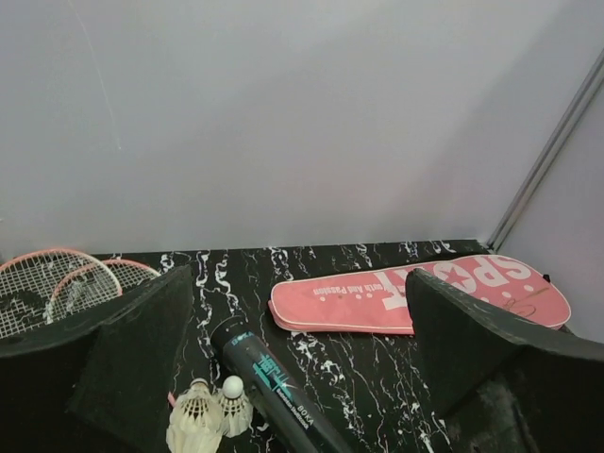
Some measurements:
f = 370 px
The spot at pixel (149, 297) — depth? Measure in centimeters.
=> Around 10.9 cm.
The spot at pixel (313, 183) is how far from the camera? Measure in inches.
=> About 30.4 in.
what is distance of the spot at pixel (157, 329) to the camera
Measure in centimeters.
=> Its depth is about 11.4 cm.
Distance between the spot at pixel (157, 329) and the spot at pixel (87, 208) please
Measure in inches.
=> Around 25.7 in.
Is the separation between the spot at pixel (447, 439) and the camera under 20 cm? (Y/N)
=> Y
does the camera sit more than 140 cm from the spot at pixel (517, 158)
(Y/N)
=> N
